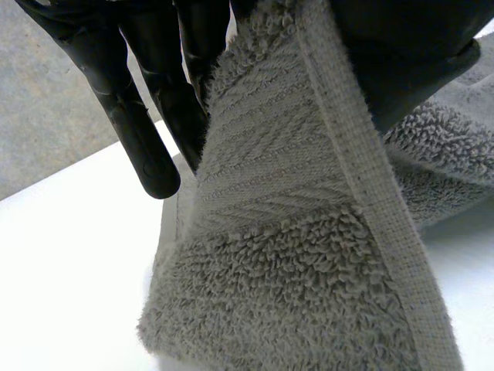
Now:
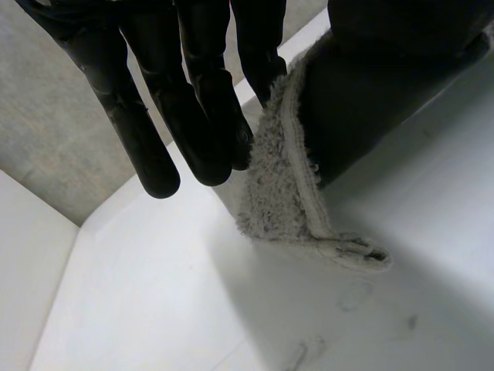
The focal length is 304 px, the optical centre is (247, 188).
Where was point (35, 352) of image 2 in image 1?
out of view
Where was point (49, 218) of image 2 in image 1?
out of view
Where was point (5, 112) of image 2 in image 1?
out of view
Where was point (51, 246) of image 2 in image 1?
out of view
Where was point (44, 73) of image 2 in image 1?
out of view
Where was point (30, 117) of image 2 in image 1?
out of view
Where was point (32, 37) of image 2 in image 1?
out of view
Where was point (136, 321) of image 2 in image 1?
out of view
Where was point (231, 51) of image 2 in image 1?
hidden
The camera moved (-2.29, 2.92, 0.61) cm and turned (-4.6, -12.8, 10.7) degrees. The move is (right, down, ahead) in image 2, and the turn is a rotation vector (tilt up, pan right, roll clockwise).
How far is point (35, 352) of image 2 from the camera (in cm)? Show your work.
Match in image 1: out of view, so can't triangulate
Depth ≈ 38.5 cm
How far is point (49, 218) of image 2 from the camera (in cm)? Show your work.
Match in image 1: out of view, so can't triangulate
Depth ≈ 57.4 cm
